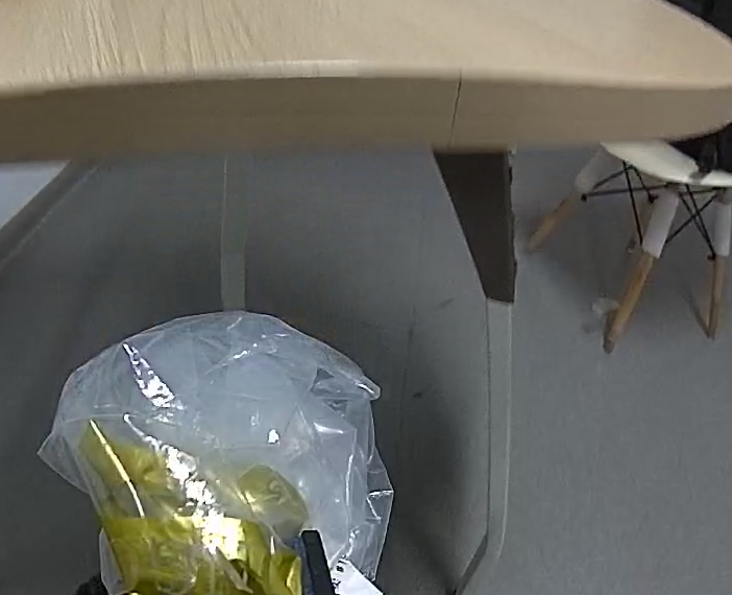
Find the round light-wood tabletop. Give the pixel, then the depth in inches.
(225, 40), 6.9 inches
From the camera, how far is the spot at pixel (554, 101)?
About 7.3 inches from the camera.
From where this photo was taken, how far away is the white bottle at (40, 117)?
I don't see a white bottle.
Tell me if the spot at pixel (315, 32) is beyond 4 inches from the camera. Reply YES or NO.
YES
